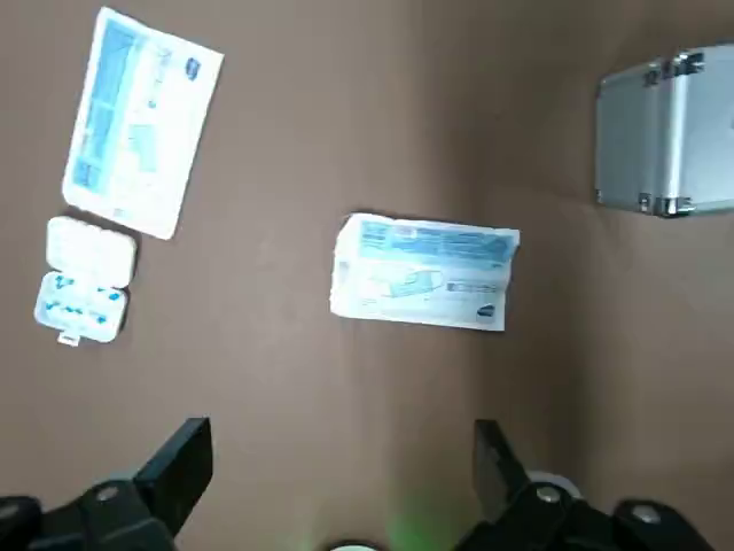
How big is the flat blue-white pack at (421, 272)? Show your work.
Actual size: about 24.5 cm
Edges: (332, 262), (509, 282)
Apparent size = sqrt((509 - 332)^2 + (282 - 262)^2) = 178 px
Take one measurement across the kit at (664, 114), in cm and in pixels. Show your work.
Actual size: about 15.4 cm
Edges: (664, 59), (664, 217)
Apparent size = 217 - 59 = 158 px
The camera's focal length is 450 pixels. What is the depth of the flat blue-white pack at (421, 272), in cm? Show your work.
Depth = focal length * actual size / apparent size = 450 * 24.5 / 178 = 61.9 cm
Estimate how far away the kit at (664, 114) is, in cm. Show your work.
Depth = focal length * actual size / apparent size = 450 * 15.4 / 158 = 43.9 cm
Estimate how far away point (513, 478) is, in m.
0.106
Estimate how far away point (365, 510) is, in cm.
71.4
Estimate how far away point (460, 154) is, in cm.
57.6
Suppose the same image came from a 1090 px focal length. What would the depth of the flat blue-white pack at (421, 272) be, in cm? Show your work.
Depth = focal length * actual size / apparent size = 1090 * 24.5 / 178 = 150.0 cm
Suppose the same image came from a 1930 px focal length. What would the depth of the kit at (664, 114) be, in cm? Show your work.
Depth = focal length * actual size / apparent size = 1930 * 15.4 / 158 = 188.1 cm
